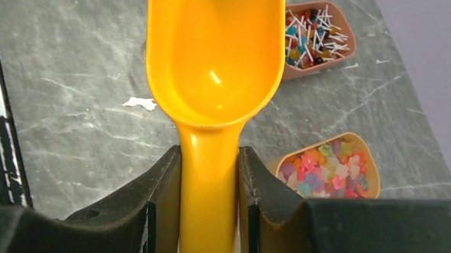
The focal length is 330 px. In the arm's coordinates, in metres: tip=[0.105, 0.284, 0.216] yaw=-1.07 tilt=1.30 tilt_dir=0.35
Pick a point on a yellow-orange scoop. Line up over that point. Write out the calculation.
Yellow-orange scoop: pixel (216, 1)
Where the gripper would land: (212, 152)
Offset right in the picture: about -0.010 m
Offset up in the picture: about 0.067 m
Picture right, in the arm's axes = (cos(yaw), sin(yaw)) = (cos(-1.07), sin(-1.07)) = (0.480, -0.877)
Picture up, in the arm's axes = (-sin(yaw), cos(yaw)) = (0.877, 0.480)
Move = offset right * picture right + offset up * picture up = -0.010 * (0.480, -0.877) + 0.067 * (0.877, 0.480) = (0.054, 0.041) m
Target = tip + move = (0.105, 0.284) + (0.054, 0.041) = (0.159, 0.325) m
Length of the move = sqrt(0.054^2 + 0.041^2) = 0.068 m
Lined up to begin with (within 0.02 m)? 0.068 >= 0.02, so no
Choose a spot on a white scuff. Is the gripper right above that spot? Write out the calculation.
White scuff: pixel (134, 101)
Where the gripper would land: (212, 152)
Offset right in the picture: about 0.008 m, after correcting for the viewing angle (in raw pixels, the point is left of the landing spot)
Offset up in the picture: about 0.108 m
Picture right, in the arm's axes = (cos(yaw), sin(yaw)) = (cos(-1.07), sin(-1.07)) = (0.480, -0.877)
Picture up, in the arm's axes = (-sin(yaw), cos(yaw)) = (0.877, 0.480)
Move = offset right * picture right + offset up * picture up = 0.008 * (0.480, -0.877) + 0.108 * (0.877, 0.480) = (0.099, 0.045) m
Target = tip + move = (0.105, 0.284) + (0.099, 0.045) = (0.204, 0.329) m
Length of the move = sqrt(0.099^2 + 0.045^2) = 0.109 m
Lined up (within 0.02 m)? 0.109 >= 0.02, so no
